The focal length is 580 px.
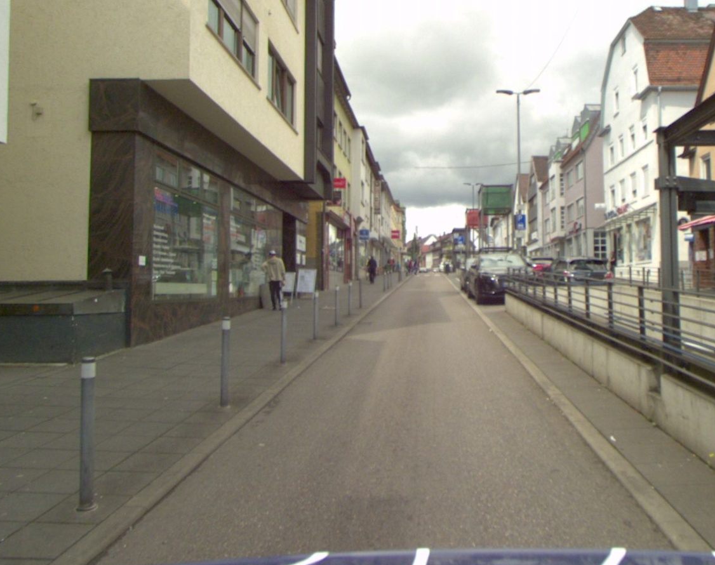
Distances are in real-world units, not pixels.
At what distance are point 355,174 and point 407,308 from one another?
63.2 feet

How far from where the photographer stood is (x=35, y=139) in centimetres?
1000

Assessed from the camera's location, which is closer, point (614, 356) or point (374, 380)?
point (614, 356)

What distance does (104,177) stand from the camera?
9.87 metres

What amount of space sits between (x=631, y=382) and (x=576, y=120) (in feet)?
159

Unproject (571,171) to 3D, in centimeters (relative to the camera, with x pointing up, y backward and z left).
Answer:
(979, -4851, -1913)

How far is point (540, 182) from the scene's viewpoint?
208 feet

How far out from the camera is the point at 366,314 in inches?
668

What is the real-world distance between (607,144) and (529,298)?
2964 cm

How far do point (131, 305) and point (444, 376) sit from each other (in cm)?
523

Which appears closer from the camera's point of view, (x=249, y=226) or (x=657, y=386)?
(x=657, y=386)

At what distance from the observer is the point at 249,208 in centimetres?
1662

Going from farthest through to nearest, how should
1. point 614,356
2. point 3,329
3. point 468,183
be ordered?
point 468,183 > point 3,329 > point 614,356

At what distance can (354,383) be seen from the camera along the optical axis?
311 inches

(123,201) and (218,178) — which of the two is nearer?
(123,201)

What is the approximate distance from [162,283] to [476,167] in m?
36.0

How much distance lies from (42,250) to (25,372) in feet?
7.78

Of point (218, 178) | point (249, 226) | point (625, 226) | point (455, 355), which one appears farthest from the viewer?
point (625, 226)

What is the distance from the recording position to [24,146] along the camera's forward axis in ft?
32.9

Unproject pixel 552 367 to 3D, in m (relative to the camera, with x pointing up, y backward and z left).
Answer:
(-1.23, -8.09, -2.87)

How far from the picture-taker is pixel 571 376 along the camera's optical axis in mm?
7491

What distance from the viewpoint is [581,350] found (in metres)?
7.08

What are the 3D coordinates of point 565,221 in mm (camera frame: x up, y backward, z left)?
(5544, -50364, -19201)
